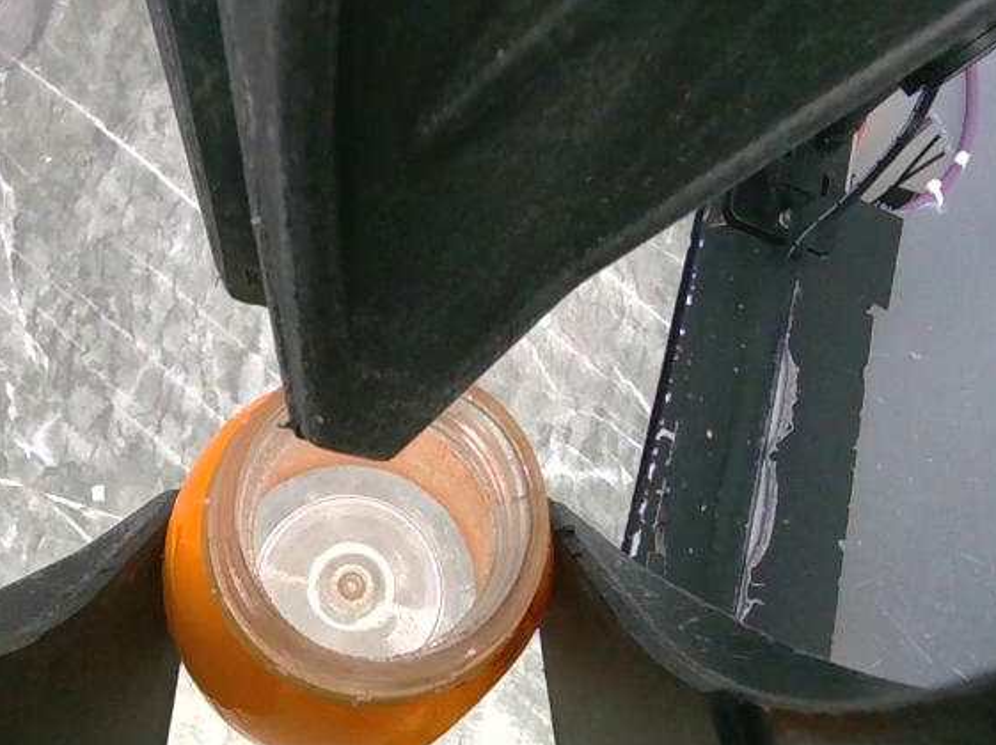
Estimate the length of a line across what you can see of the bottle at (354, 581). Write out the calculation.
True size ≈ 6.0 cm
Endpoints: (164, 585), (551, 578)
Size in the image = sqrt((551 - 164)^2 + (585 - 578)^2) = 387 px
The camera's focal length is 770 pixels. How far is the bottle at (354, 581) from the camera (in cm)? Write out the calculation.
Depth = focal length * true size / size in the image = 770 * 6.0 / 387 = 11.9 cm
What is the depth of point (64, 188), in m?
0.394
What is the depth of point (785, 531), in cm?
40.8
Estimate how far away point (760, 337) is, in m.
0.436
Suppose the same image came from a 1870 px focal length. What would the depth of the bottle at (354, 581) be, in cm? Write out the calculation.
Depth = focal length * true size / size in the image = 1870 * 6.0 / 387 = 29.0 cm
